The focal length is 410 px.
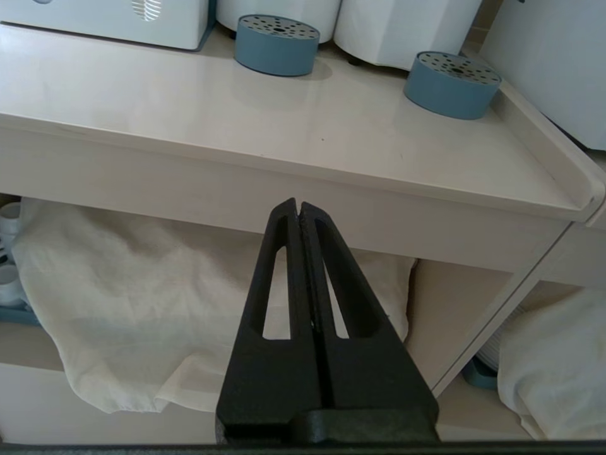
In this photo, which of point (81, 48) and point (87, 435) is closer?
point (81, 48)

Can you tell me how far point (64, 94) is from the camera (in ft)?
1.355

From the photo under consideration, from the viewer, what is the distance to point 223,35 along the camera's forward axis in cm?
66.5

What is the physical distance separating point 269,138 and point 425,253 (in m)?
0.221

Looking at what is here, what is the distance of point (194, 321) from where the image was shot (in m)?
0.699

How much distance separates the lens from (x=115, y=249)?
677 mm

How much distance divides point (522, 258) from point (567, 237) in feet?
0.160

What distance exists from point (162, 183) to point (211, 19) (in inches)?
14.92

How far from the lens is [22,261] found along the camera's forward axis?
65.8 cm

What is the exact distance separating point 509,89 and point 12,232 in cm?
84.4

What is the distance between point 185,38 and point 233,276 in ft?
1.193

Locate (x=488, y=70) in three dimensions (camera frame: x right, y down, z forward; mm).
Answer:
(261, -223, 614)

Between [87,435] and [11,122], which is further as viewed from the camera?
[87,435]

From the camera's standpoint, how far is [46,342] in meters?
0.704

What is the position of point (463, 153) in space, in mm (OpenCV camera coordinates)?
(183, -85, 495)

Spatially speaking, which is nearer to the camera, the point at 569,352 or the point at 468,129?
the point at 468,129

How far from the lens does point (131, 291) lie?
67.5 cm

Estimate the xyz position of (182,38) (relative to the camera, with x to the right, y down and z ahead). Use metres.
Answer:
(-0.169, -0.264, 0.564)

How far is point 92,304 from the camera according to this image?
2.216ft

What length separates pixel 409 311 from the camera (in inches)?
30.83

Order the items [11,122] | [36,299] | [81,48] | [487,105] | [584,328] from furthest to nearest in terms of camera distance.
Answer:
[584,328]
[36,299]
[487,105]
[81,48]
[11,122]

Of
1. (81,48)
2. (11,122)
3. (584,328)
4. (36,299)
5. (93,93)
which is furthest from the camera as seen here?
(584,328)

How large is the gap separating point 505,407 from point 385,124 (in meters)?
0.640
